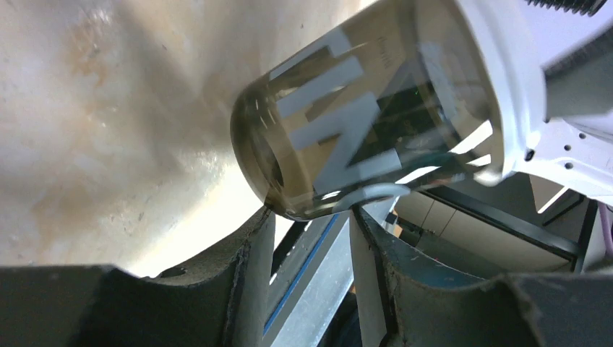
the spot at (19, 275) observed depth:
3.3 centimetres.
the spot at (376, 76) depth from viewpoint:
9.7 centimetres.
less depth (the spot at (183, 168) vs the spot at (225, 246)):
The spot at (225, 246).
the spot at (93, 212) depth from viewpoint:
10.4 centimetres.
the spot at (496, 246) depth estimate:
419.2 centimetres.
